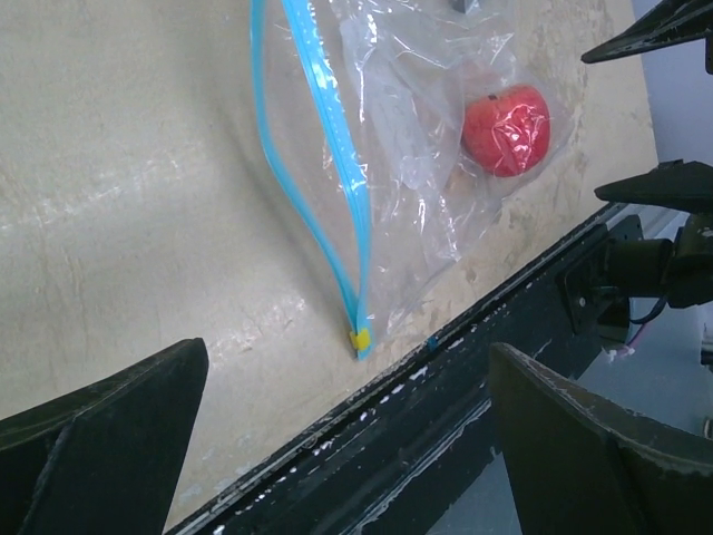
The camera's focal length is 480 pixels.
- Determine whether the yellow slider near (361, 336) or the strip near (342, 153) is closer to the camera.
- The strip.
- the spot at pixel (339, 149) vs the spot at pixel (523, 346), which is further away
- The spot at pixel (523, 346).
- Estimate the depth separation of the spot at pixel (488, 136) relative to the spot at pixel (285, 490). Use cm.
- 7.1 centimetres.
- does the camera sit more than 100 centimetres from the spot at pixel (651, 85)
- No.
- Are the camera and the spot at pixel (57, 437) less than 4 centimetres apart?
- No.
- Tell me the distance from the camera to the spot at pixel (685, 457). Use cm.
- 6.2 centimetres.
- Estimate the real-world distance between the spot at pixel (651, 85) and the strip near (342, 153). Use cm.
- 65.4 centimetres.
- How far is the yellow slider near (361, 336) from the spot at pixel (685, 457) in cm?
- 25.1 centimetres.
